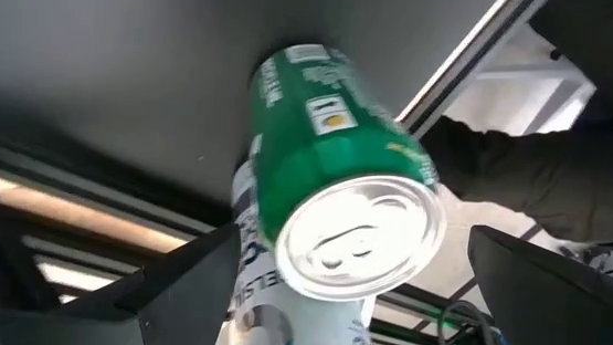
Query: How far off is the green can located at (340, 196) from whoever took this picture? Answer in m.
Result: 0.104 m
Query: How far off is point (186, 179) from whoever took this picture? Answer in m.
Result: 0.240 m
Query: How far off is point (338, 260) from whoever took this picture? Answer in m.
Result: 0.119 m
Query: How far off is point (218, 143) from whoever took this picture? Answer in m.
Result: 0.229 m
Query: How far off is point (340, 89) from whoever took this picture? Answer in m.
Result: 0.140 m
